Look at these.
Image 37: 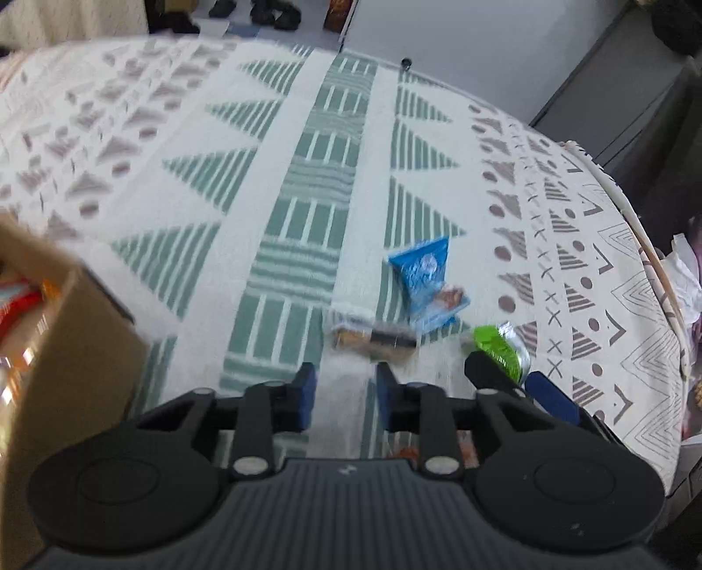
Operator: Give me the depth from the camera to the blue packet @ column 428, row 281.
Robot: Roughly 20.6 cm.
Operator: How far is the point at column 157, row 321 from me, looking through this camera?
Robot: Roughly 16.5 cm.
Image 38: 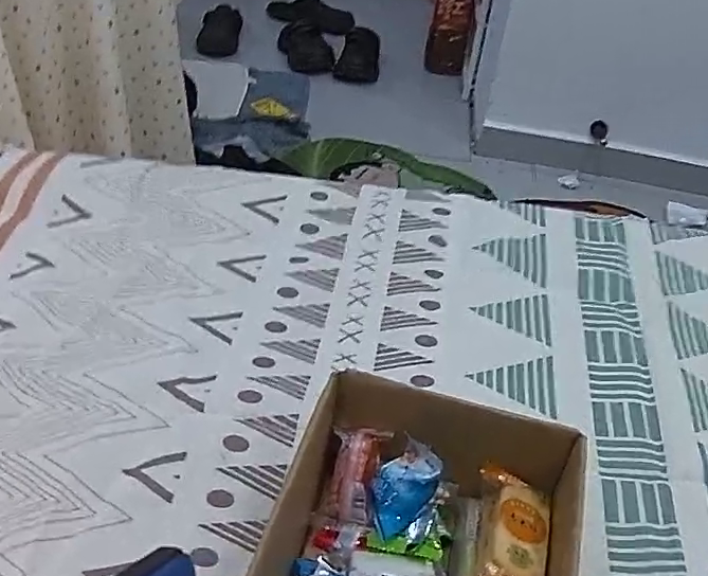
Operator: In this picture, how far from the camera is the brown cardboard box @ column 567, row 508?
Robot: Roughly 40.9 cm.
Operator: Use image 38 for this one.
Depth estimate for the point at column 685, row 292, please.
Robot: Roughly 69.8 cm.
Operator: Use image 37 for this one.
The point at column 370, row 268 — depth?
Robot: Roughly 21.5 cm.
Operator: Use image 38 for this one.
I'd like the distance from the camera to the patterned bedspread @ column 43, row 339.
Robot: Roughly 60.1 cm.
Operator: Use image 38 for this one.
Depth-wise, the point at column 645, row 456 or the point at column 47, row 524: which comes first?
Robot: The point at column 47, row 524.
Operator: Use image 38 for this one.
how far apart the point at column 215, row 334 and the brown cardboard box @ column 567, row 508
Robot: Roughly 32.3 cm.
